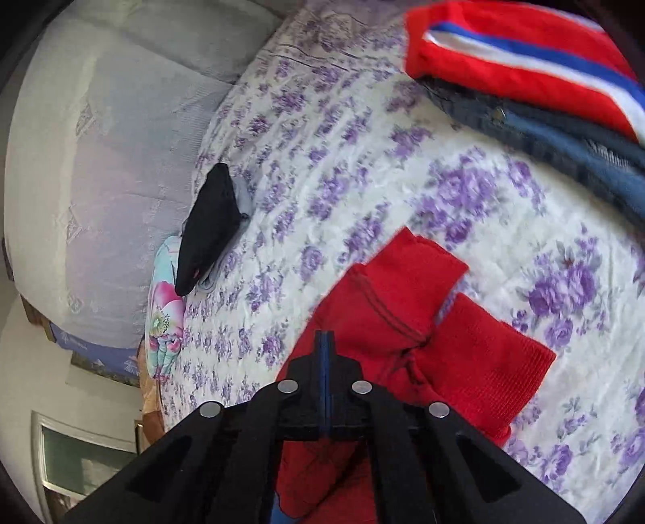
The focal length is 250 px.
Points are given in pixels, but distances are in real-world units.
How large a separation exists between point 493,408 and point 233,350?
14.18 inches

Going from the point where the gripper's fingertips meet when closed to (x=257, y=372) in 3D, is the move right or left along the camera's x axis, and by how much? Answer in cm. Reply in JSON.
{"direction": "left", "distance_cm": 8.3}

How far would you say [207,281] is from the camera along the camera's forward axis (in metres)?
0.544

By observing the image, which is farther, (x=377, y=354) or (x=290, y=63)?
(x=290, y=63)

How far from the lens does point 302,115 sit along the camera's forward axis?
436mm

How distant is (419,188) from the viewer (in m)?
0.176

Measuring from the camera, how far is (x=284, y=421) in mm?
69

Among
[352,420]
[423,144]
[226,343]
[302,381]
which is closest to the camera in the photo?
[352,420]

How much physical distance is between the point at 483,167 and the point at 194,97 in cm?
73.1

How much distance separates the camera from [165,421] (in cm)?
67.3

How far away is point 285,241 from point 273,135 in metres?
0.330

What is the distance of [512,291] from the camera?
0.105m

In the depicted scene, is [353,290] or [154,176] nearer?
[353,290]

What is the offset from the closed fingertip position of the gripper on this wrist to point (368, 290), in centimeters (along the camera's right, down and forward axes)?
(2.6, -2.7, 1.9)

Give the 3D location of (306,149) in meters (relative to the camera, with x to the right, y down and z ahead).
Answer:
(-0.029, -0.202, 0.365)

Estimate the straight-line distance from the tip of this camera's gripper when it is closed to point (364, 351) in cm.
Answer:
2.3

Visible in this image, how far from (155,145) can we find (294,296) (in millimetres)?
713

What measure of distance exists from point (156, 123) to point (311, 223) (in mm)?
657

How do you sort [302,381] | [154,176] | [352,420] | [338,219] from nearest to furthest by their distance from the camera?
1. [352,420]
2. [302,381]
3. [338,219]
4. [154,176]

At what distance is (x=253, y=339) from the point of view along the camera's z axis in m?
0.313

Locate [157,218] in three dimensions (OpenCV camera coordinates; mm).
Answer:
(-631, -212, 765)

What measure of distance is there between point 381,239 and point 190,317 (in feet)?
2.136

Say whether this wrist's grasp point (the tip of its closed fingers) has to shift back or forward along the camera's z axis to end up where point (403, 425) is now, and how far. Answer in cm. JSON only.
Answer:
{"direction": "back", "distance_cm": 7.0}

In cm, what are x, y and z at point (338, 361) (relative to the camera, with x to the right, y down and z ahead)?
(0.6, 3.7, 10.1)

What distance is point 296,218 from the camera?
322 millimetres

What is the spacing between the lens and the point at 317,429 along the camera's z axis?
6.7 cm

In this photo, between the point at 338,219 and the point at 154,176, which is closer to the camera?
the point at 338,219
